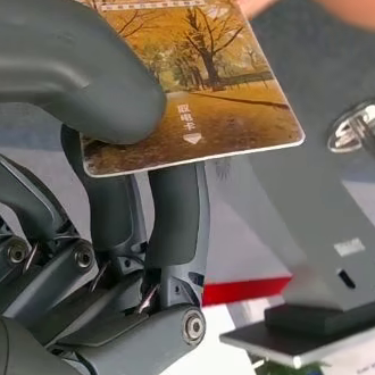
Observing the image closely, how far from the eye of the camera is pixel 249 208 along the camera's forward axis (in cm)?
113.4

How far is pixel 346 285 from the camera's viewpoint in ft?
3.127

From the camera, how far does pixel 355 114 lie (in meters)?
2.265

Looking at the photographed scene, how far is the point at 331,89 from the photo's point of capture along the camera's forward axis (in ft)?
6.704

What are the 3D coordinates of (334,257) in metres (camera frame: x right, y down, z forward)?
(0.291, 0.141, 0.989)

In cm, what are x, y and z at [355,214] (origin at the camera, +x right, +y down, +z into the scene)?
(35.3, 5.9, 106.4)

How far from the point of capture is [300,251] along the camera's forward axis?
0.991 meters

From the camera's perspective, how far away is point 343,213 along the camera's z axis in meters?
1.061

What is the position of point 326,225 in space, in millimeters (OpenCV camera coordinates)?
(286, 81, 1032)

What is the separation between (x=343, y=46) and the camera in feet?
6.022

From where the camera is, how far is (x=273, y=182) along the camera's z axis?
1.074 metres

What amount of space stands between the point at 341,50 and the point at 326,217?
1002 mm

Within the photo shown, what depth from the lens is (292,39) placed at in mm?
1703
